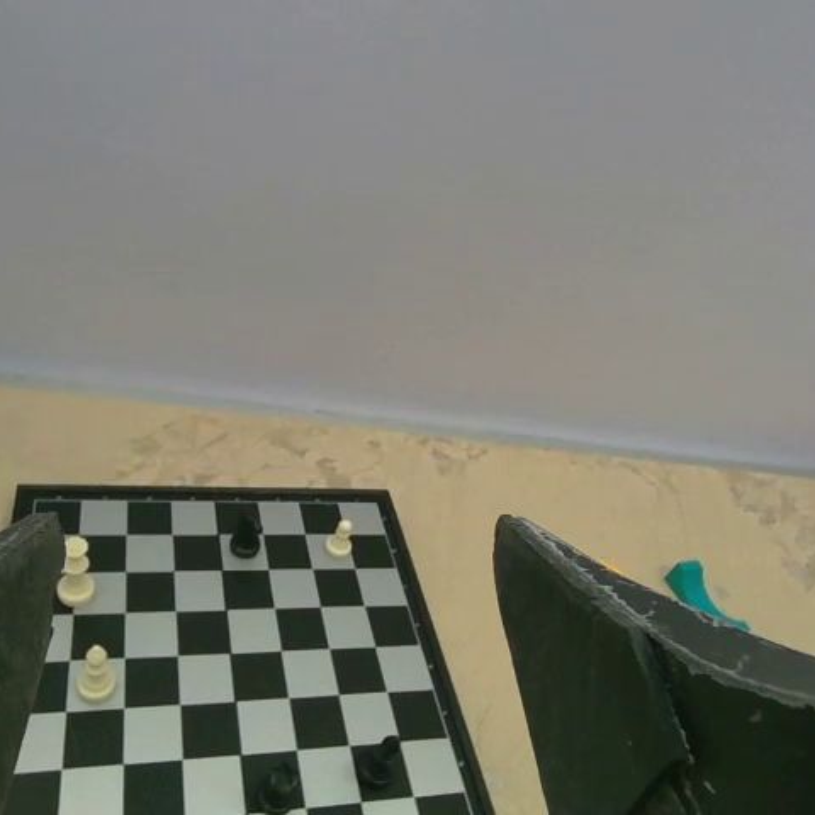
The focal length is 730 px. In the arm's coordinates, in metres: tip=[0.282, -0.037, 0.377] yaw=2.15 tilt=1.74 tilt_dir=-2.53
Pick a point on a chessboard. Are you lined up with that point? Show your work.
Chessboard: at (272, 652)
Where the gripper would land if it went straight down: below the picture
Gap right in the picture ≈ 0.045 m
Gap up in the picture ≈ 0.196 m
Picture right, in the arm's axes = (cos(yaw), sin(yaw)) = (cos(2.15), sin(2.15)) = (-0.547, 0.837)
Picture up, in the arm's axes = (-sin(yaw), cos(yaw)) = (-0.837, -0.547)
Move = gap right × picture right + gap up × picture up = 0.045 × (-0.547, 0.837) + 0.196 × (-0.837, -0.547) = (-0.189, -0.070) m
New position = tip + move = (0.282, -0.037) + (-0.189, -0.070) = (0.093, -0.107) m
Distance to move = √((-0.189)² + (-0.070)²) = 0.202 m
Lined up (within 0.02 m)? 0.202 ≥ 0.02, so no
